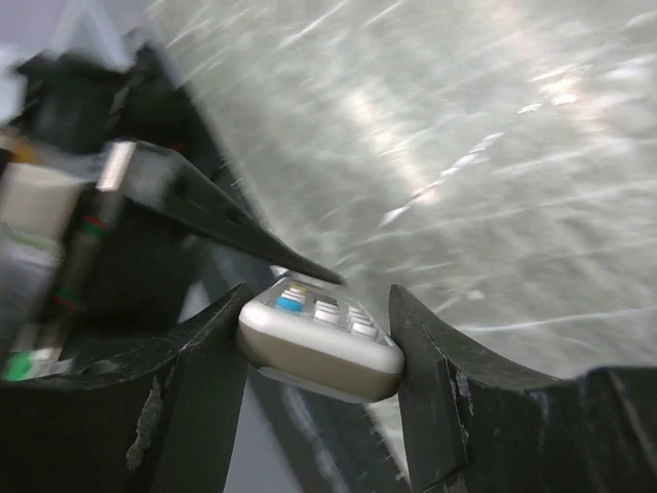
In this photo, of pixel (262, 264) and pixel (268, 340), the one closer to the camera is pixel (268, 340).
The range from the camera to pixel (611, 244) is 25 cm.
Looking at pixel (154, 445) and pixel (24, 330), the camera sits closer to pixel (154, 445).
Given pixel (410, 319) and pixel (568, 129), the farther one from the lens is pixel (568, 129).
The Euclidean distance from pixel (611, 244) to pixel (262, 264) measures 29 cm.
